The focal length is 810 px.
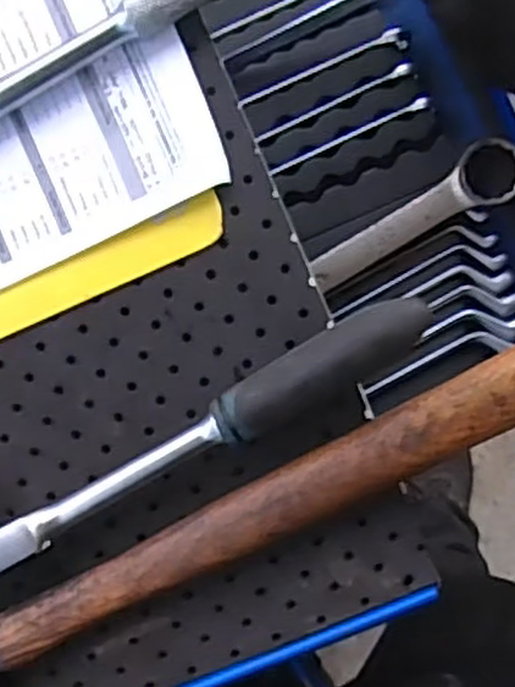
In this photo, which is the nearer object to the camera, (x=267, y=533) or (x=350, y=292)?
(x=267, y=533)

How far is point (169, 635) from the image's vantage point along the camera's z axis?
37.9cm

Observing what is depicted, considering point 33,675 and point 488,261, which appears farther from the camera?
point 488,261

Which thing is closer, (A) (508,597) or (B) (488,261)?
(B) (488,261)

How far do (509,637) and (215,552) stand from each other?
0.952 feet

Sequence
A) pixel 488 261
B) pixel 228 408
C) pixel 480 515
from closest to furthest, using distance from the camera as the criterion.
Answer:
pixel 228 408 → pixel 488 261 → pixel 480 515

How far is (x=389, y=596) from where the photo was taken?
370 millimetres

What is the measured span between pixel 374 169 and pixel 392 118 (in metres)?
0.04

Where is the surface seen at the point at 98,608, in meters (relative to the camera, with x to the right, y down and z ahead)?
(-0.072, 0.120, 0.362)

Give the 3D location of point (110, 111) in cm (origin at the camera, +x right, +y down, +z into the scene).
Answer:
(-6.8, -10.8, 38.0)

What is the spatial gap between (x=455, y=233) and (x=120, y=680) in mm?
337

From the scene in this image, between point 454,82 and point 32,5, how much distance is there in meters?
0.28

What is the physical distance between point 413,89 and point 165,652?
0.38m

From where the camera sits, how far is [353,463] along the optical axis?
35.2cm

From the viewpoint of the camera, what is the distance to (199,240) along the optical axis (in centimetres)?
37.9

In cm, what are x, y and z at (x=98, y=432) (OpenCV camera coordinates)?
(-7.5, 4.2, 38.1)

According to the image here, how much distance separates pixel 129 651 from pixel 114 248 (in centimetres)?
19.2

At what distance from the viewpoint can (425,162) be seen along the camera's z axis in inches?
20.77

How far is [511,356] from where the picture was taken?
1.151ft

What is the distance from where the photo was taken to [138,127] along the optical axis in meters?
0.38

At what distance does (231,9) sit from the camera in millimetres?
533

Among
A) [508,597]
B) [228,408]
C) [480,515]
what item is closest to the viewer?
[228,408]

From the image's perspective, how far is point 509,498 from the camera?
4.177 ft
